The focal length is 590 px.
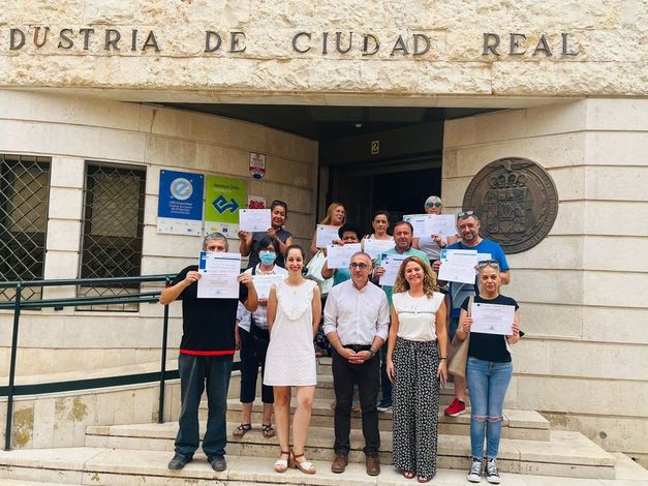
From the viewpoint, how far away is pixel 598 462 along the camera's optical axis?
219 inches

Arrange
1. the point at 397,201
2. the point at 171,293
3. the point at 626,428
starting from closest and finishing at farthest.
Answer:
the point at 171,293, the point at 626,428, the point at 397,201

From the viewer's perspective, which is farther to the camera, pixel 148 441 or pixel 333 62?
pixel 333 62

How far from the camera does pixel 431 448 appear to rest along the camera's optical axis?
520 centimetres

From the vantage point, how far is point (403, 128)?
9.31 m

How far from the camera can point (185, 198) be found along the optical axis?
8.30 meters

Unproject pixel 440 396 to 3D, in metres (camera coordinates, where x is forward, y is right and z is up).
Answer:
(6.53, 1.30, -1.70)

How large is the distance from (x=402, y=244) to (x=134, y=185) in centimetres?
418

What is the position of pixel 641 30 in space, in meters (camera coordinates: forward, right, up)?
(6.97, 3.78, 2.53)

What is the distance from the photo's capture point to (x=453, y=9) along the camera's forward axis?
23.7 feet

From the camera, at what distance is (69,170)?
7724 mm

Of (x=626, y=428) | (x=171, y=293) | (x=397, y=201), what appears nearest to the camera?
(x=171, y=293)

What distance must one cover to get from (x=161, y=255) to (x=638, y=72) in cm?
644

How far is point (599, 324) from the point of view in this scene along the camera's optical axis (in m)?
6.83

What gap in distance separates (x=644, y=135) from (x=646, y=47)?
1.06 meters

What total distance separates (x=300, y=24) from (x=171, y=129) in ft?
7.68

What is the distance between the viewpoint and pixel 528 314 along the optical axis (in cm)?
721

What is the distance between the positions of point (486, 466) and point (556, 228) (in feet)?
10.3

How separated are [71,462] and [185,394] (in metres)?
1.35

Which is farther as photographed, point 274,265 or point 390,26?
point 390,26

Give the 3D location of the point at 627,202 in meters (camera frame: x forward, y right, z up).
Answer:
(6.91, 3.59, 0.48)

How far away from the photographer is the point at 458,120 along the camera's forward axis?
8.08m

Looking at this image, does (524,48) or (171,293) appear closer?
(171,293)
